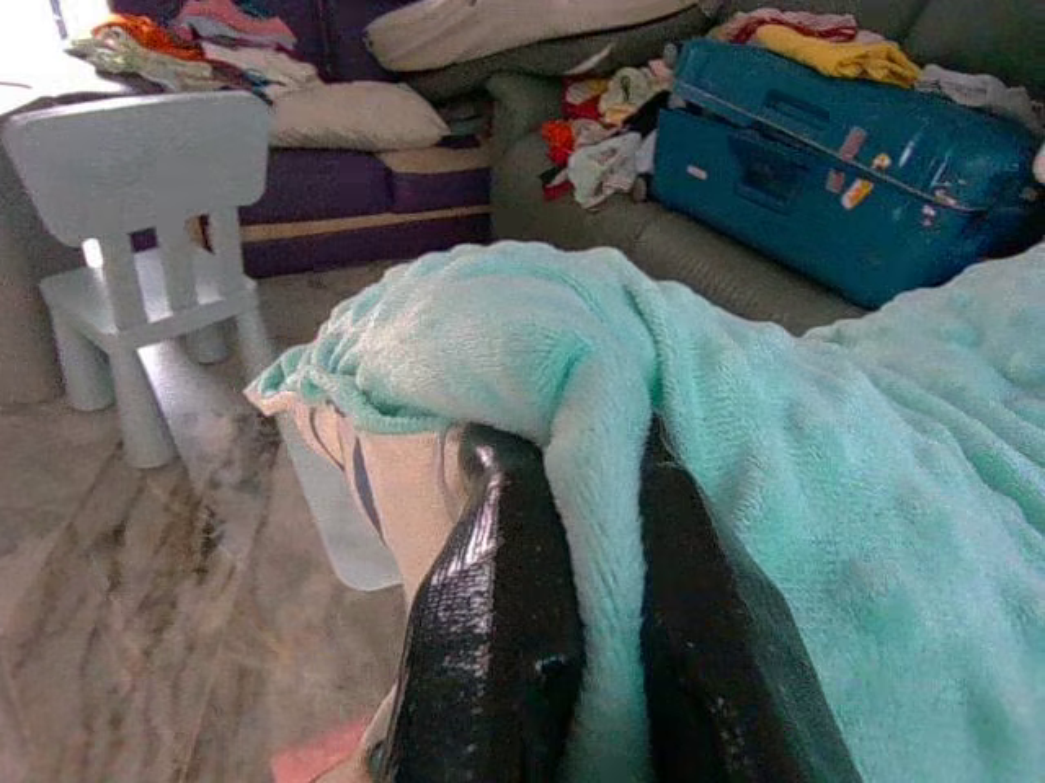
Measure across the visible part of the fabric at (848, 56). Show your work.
Real span ~ 27.5 cm
Edge pixels: (760, 43), (918, 68)
Span in pixels = sqrt((918 - 760)**2 + (68 - 43)**2) = 160 px
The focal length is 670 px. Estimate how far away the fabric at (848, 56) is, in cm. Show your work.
Distance = focal length * real span / span in pixels = 670 * 27.5 / 160 = 115.2 cm
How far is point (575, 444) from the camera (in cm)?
7.0
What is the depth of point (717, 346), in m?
0.113
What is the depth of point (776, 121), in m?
1.114
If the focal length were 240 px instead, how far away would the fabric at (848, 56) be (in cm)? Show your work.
Distance = focal length * real span / span in pixels = 240 * 27.5 / 160 = 41.2 cm
